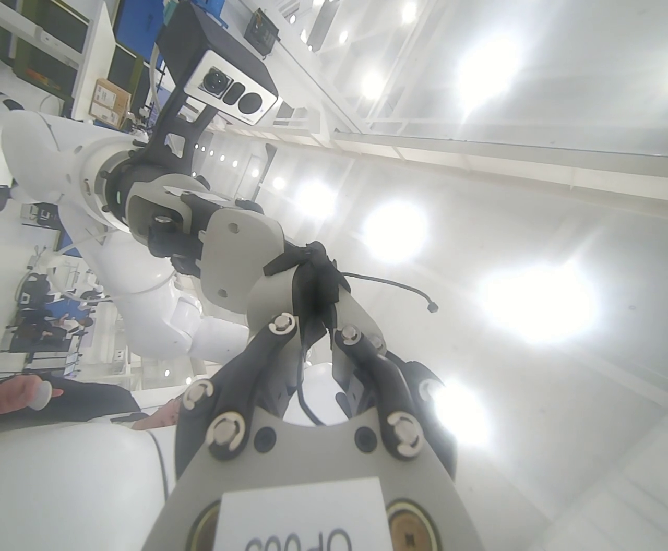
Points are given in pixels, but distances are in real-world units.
If I drew a straight line from the point at x=446, y=208 to the point at x=501, y=155, how long would it be?

1.08 meters

Is the point at x=501, y=155 located more distant from the camera compared to the point at x=203, y=347? (yes/no)

Yes

I want to know how far the point at x=472, y=121 is from the point at x=500, y=195.

1.40 meters

Of the point at x=344, y=56 and the point at x=500, y=195, which sits deeper in the scene?

The point at x=344, y=56

In this image, which is closer: the point at x=446, y=208 or the point at x=241, y=143?

The point at x=446, y=208

dist the point at x=241, y=143 to the point at x=344, y=56?

3.26 meters

Say the depth of the point at x=472, y=121.

4.09 meters

